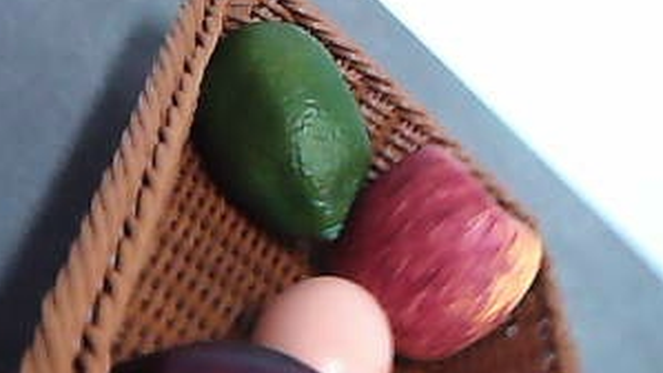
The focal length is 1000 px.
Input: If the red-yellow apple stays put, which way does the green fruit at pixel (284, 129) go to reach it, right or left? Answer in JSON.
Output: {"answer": "right"}
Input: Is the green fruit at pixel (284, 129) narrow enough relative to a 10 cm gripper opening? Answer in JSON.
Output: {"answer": true}
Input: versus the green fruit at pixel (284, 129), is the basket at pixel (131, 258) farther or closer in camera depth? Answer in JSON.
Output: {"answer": "closer"}
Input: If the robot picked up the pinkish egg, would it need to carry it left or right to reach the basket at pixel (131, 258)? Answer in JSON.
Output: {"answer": "left"}
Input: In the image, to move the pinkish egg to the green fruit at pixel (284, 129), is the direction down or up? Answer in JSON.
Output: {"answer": "up"}
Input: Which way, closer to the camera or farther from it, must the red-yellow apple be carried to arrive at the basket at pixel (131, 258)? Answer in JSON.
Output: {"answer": "closer"}
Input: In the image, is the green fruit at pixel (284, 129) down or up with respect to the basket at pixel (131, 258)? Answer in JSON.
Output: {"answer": "up"}
